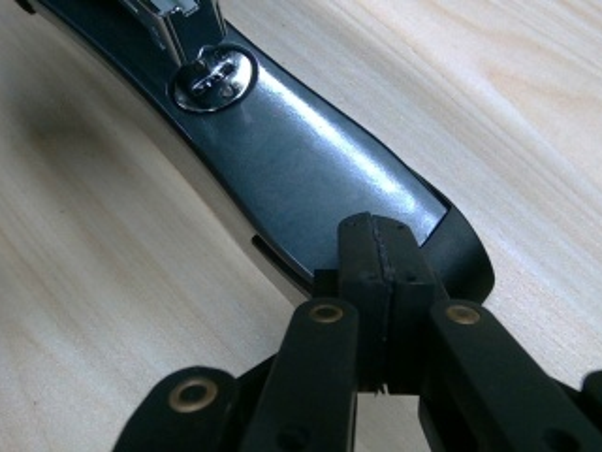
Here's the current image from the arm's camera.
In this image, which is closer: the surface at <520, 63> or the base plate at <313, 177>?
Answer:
The base plate at <313, 177> is closest.
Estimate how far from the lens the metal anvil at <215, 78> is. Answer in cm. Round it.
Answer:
About 14 centimeters.
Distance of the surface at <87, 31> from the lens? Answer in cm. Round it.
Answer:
14 centimeters, roughly.
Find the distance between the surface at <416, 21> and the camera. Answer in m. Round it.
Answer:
Looks like 0.16 meters.
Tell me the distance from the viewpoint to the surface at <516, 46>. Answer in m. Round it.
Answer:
Looks like 0.15 meters.
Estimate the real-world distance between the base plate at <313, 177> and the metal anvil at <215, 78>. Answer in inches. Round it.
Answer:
approx 2 inches
